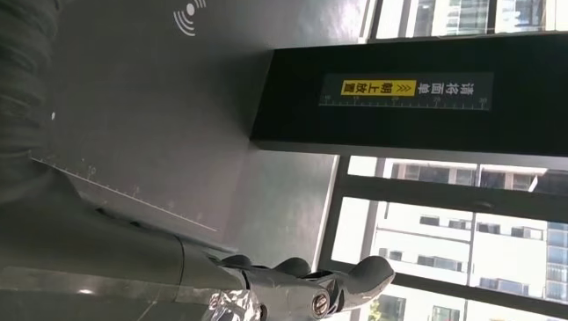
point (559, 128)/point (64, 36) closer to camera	point (64, 36)
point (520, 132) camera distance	15.1 inches
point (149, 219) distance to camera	14.7 inches
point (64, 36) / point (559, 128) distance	17.8 inches
